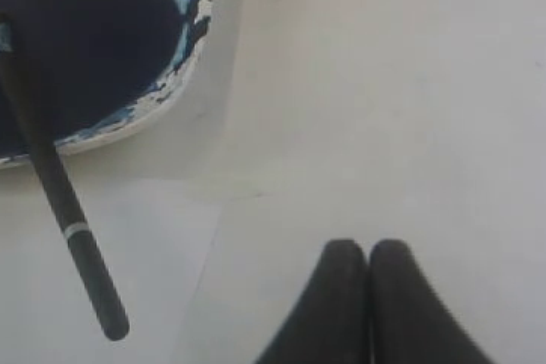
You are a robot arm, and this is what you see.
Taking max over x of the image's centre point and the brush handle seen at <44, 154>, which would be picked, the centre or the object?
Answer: the centre
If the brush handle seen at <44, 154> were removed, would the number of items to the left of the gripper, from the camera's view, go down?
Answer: yes
